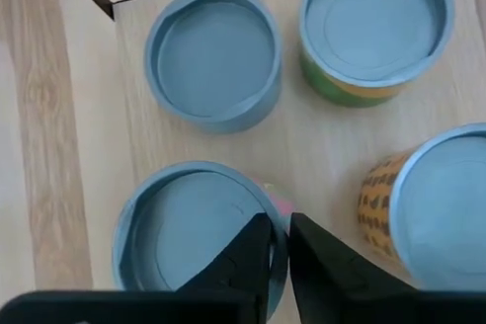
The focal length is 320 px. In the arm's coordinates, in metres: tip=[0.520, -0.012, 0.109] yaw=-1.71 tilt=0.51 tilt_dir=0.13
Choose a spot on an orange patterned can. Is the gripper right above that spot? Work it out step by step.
Orange patterned can: at (463, 207)
Where the gripper would land: (289, 222)
Offset right in the image ≈ 0.064 m
Offset up in the image ≈ 0.007 m
Image right, in the arm's axes = (cos(yaw), sin(yaw)) = (cos(-1.71), sin(-1.71)) = (-0.139, -0.990)
Image up, in the arm's axes = (-sin(yaw), cos(yaw)) = (0.990, -0.139)
Move = offset right · image right + offset up · image up = 0.064 · (-0.139, -0.990) + 0.007 · (0.990, -0.139) = (-0.002, -0.064) m
Target = tip + move = (0.520, -0.012) + (-0.002, -0.064) = (0.518, -0.076) m
Distance to move = √((-0.002)² + (-0.064)²) = 0.064 m
Lined up (within 0.02 m)? 0.064 ≥ 0.02, so no
